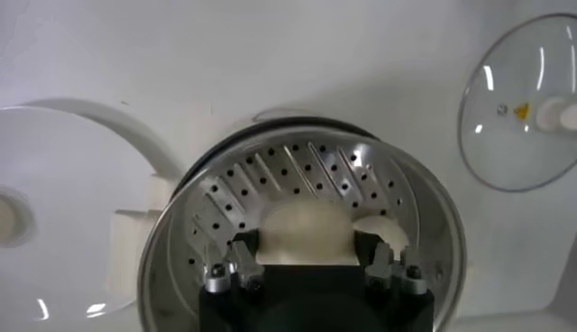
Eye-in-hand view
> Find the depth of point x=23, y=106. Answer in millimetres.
353 millimetres
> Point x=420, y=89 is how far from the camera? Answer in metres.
0.459 metres
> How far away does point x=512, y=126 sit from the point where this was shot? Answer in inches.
19.6 inches
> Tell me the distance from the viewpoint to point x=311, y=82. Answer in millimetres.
427 millimetres
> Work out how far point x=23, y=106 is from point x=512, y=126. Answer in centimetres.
70.5 centimetres
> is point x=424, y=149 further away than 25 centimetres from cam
Yes
